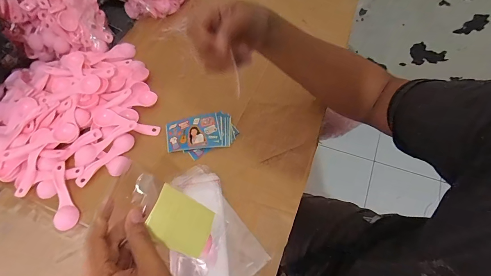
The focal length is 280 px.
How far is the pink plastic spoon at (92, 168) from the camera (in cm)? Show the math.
Edge pixels: (75, 182), (132, 136)
True span across the view ≈ 12.3 cm
Apparent span = √((132 − 75)² + (182 − 136)²) = 73 px
Distance from the camera = focal length × true span / apparent span = 280 × 12.3 / 73 = 47.2 cm
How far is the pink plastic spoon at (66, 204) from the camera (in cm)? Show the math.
Edge pixels: (64, 161), (64, 231)
True span across the view ≈ 10.9 cm
Apparent span = 231 − 161 = 70 px
Distance from the camera = focal length × true span / apparent span = 280 × 10.9 / 70 = 43.6 cm
